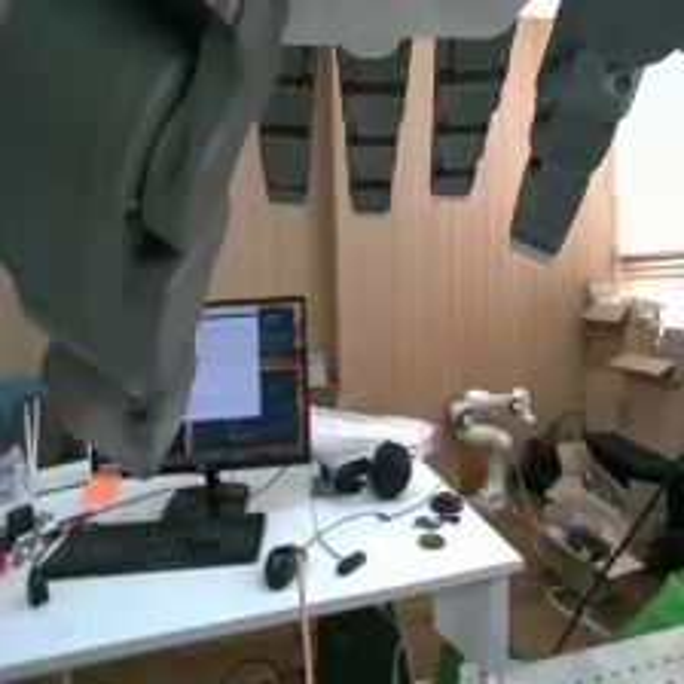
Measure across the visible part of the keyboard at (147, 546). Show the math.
Real size: about 43.3 cm
Opposite edges: (52, 554), (259, 538)
Size in pixels = sqrt((259 - 52)^2 + (554 - 538)^2) = 208 px
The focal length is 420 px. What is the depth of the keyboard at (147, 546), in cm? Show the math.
Depth = focal length * real size / size in pixels = 420 * 43.3 / 208 = 87.4 cm
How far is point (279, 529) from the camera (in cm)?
95.7
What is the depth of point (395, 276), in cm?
267.0
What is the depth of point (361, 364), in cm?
264.1
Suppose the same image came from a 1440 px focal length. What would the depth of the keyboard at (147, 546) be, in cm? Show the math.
Depth = focal length * real size / size in pixels = 1440 * 43.3 / 208 = 299.8 cm
